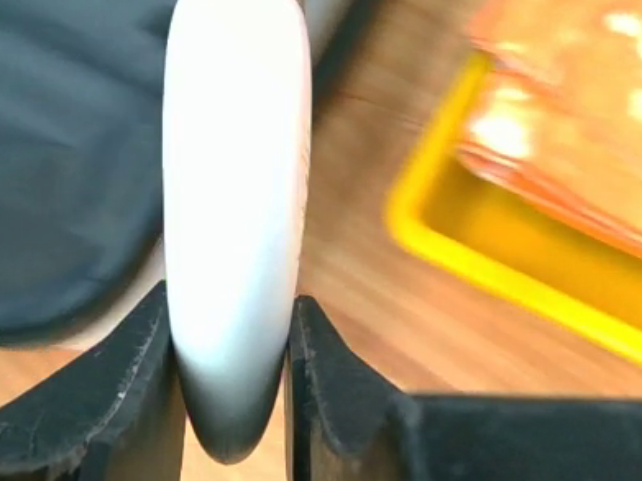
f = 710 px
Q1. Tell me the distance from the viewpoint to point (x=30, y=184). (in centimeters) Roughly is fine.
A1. 37 centimeters

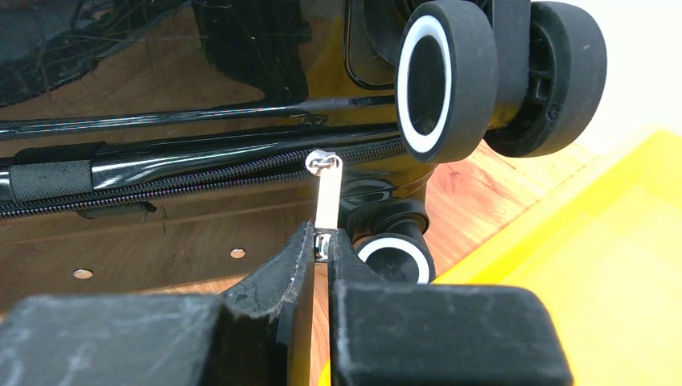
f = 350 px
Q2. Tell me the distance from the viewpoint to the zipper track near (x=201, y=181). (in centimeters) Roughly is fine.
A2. 19 centimeters

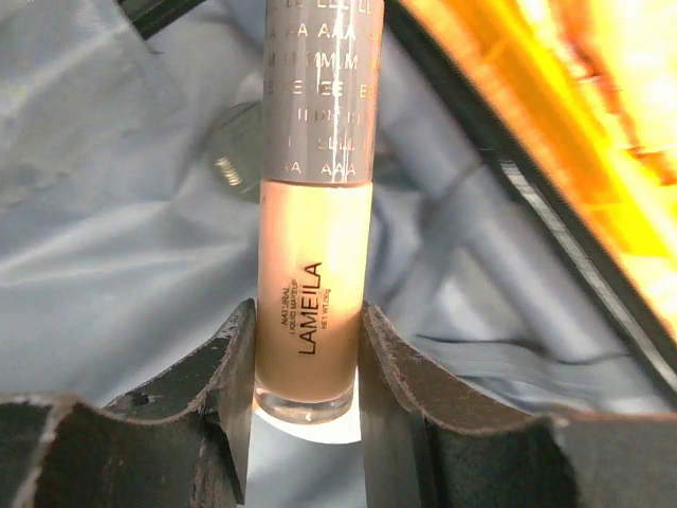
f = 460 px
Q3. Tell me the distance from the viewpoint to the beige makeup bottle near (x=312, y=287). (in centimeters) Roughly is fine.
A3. 12 centimeters

